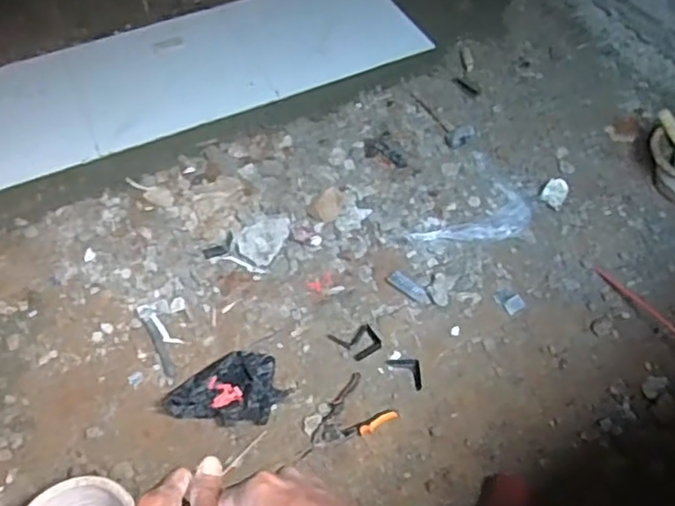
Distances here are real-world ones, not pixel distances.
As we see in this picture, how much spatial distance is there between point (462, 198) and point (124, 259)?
0.963 m

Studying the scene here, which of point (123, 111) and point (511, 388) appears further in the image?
point (123, 111)

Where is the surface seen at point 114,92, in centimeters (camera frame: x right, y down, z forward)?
(-71.5, -51.5, 202.1)

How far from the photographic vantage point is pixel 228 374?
58.99 inches

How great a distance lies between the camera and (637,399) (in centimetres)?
145.9

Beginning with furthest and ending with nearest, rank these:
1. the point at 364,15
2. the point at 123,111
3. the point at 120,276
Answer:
the point at 364,15 → the point at 123,111 → the point at 120,276

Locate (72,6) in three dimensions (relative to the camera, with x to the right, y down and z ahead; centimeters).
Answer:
(-99.6, -92.8, 236.4)

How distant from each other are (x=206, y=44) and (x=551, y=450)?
1647 mm

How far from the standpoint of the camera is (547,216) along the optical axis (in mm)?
1770

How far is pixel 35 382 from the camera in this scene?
1485 millimetres

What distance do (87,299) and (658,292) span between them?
4.887ft

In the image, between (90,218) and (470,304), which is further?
(90,218)

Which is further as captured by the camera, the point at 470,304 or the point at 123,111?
the point at 123,111

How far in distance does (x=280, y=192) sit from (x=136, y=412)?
2.382ft

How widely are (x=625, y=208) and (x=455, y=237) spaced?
49.9cm

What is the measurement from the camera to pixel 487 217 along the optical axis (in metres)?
1.781

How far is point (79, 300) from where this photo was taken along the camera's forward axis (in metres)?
1.630

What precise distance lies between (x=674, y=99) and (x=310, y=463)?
1646mm

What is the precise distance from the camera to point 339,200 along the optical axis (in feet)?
5.962

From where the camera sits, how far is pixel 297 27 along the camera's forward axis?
217.2 centimetres

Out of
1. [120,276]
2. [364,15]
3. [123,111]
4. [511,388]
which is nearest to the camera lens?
[511,388]

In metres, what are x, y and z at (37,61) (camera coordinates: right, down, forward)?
(-1.018, -0.651, 2.140)

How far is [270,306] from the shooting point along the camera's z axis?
5.348 feet
